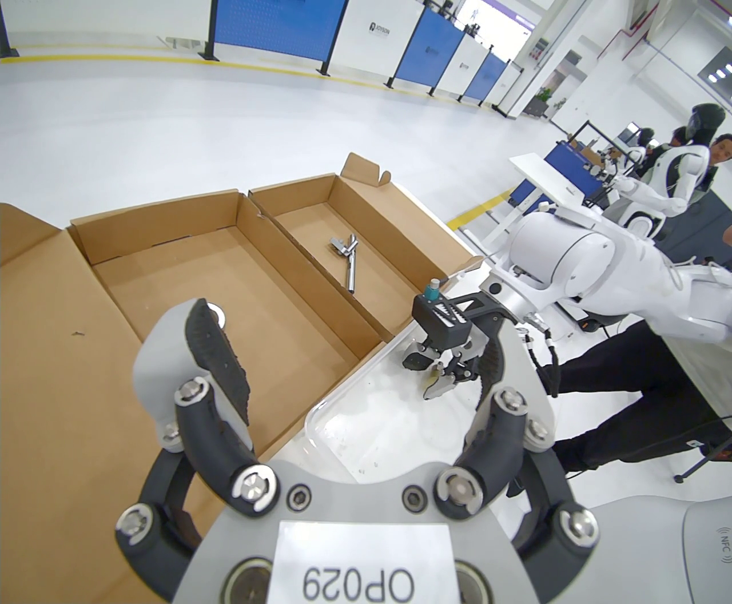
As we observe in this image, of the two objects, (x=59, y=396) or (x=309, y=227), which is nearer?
(x=59, y=396)

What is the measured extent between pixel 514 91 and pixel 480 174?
132.09 inches

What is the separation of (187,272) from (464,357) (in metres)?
0.386

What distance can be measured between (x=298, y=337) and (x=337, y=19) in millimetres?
3832

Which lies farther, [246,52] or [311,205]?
[246,52]

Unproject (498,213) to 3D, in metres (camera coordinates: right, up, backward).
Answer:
(1.462, 0.970, -2.763)

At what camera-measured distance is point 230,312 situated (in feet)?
1.178

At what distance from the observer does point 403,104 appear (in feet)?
11.748

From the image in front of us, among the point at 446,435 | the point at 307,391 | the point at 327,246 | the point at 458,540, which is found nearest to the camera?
the point at 458,540

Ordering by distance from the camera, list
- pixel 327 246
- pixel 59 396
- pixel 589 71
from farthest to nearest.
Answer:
pixel 589 71 → pixel 327 246 → pixel 59 396

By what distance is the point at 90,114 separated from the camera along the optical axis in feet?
4.039

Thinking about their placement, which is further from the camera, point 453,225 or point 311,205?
point 453,225

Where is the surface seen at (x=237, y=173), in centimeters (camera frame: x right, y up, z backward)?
(-65.3, 73.9, -147.5)

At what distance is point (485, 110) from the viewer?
5.187m

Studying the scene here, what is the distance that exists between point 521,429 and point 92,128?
1.931m

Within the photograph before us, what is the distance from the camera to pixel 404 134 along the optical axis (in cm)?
297.3

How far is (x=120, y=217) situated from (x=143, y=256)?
0.061 m

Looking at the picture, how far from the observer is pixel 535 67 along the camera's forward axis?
14.637 ft

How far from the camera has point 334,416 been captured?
339 mm

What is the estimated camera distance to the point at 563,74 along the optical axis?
16.304ft

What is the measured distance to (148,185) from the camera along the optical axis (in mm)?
1169

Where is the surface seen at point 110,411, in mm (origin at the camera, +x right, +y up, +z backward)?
(-195, -82, -206)

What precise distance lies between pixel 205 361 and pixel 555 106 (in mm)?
7918
